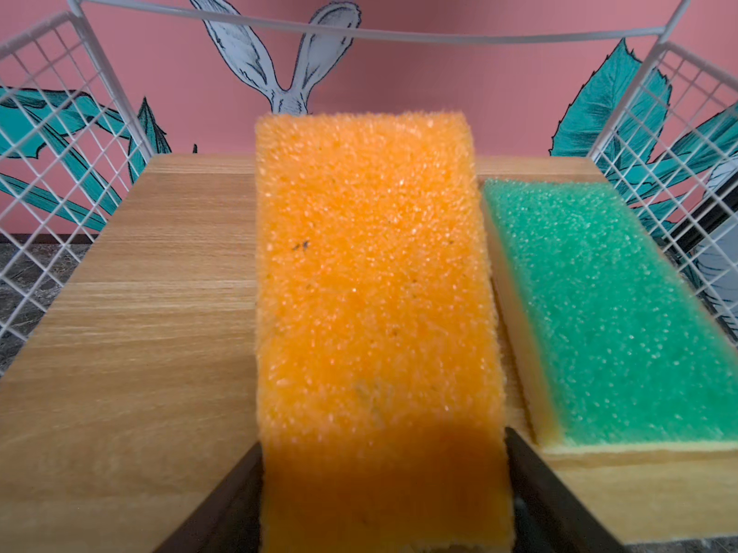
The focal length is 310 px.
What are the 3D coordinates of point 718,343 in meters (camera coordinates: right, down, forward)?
(0.124, 0.022, 0.103)

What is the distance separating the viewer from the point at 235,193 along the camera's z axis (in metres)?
0.179

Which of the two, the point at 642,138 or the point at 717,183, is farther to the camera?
the point at 717,183

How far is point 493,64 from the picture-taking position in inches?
13.51

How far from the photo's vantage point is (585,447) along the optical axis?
92 mm

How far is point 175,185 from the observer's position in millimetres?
182

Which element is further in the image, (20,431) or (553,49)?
(553,49)

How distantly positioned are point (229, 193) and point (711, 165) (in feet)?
2.171

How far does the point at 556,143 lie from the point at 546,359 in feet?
1.389

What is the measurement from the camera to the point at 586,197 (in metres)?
0.148

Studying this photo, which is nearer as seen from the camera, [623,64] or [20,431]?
[20,431]

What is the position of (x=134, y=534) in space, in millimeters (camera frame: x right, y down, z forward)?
(-66, 69, 95)

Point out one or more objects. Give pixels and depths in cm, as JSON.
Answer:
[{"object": "light green sponge", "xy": [624, 326], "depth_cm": 10.8}]

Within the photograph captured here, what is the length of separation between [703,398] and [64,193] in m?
0.657

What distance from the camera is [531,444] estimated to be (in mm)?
104

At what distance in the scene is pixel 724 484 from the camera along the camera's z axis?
0.321 ft

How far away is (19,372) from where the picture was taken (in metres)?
0.120

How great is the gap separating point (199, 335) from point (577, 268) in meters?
0.155
